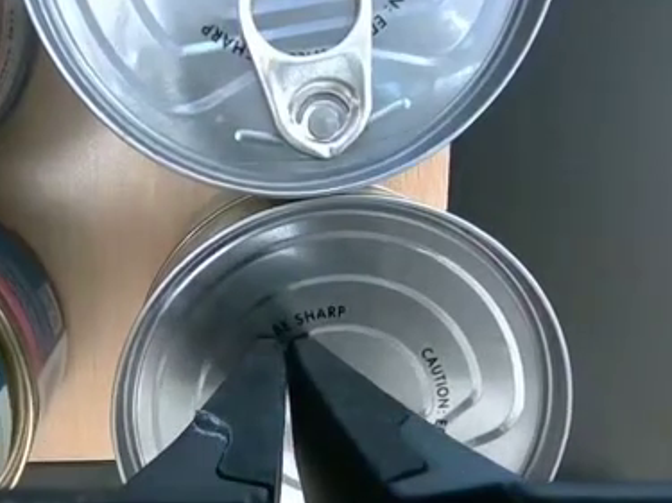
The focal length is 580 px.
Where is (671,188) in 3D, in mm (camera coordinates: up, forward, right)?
(23, 238, 122)

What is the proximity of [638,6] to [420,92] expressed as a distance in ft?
0.504

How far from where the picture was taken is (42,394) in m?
0.137

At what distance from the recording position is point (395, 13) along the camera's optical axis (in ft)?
0.335

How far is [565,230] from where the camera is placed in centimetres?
23.4

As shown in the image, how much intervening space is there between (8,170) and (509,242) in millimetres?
176

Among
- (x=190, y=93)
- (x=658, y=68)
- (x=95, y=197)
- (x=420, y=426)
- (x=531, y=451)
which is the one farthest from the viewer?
(x=658, y=68)

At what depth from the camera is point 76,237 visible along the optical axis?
164 mm

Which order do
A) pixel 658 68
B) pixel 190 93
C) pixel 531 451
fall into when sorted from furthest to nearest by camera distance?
pixel 658 68, pixel 531 451, pixel 190 93

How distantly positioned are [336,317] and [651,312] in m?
0.184

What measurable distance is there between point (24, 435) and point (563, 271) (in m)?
0.198

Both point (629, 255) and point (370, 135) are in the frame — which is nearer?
point (370, 135)

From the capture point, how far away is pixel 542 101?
0.221 m

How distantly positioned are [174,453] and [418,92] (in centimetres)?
7.4

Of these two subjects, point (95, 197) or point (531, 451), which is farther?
point (95, 197)

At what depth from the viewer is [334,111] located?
0.101 meters

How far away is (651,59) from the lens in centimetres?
22.5

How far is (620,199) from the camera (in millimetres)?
235

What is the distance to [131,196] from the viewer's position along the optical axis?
0.165 m

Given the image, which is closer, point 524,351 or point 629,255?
point 524,351

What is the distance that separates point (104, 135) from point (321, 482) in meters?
0.121

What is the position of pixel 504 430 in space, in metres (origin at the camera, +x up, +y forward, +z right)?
(-0.036, 0.122, 0.033)

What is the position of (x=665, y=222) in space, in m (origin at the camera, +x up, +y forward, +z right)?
(0.010, 0.241, 0.122)
